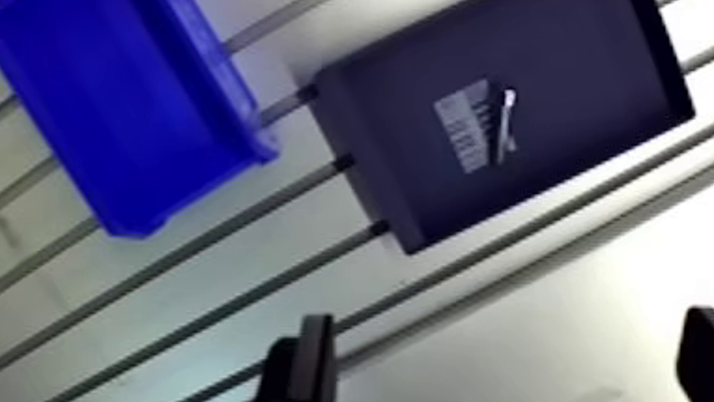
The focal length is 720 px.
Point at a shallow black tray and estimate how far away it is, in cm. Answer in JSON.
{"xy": [608, 47], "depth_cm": 43.0}
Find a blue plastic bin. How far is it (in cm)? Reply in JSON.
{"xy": [120, 75], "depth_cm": 42.1}
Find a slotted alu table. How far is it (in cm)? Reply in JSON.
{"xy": [683, 264], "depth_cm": 48.5}
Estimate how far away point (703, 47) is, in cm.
43.9
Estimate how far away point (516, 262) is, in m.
0.487
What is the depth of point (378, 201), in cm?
43.2
